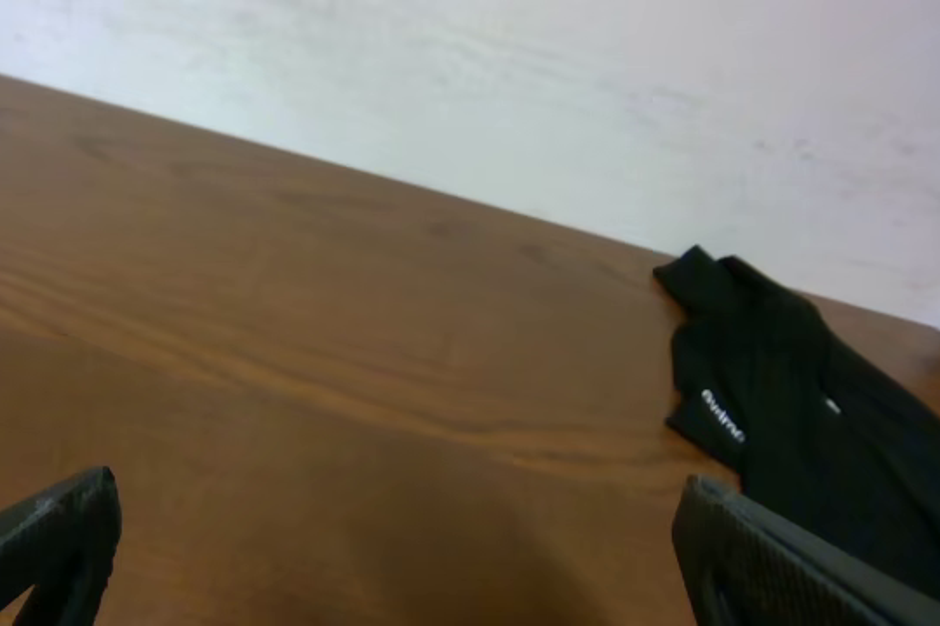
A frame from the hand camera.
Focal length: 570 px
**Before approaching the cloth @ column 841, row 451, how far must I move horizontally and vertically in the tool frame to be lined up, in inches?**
To center the cloth @ column 841, row 451 on the tool axis, the gripper moves 11.5 inches to the right and 6.6 inches down.

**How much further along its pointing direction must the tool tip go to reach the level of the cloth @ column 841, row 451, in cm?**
About 22.8 centimetres along the axis.

